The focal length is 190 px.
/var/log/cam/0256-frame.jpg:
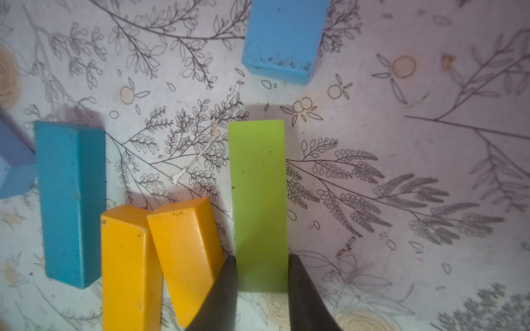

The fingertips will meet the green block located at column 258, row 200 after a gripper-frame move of 0 cm to the left, 4 cm up and 0 cm forward.
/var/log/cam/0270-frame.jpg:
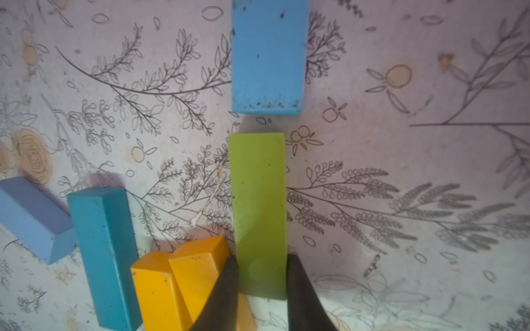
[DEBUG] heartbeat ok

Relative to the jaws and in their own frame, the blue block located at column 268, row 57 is 0 cm to the right, 9 cm up and 2 cm forward.
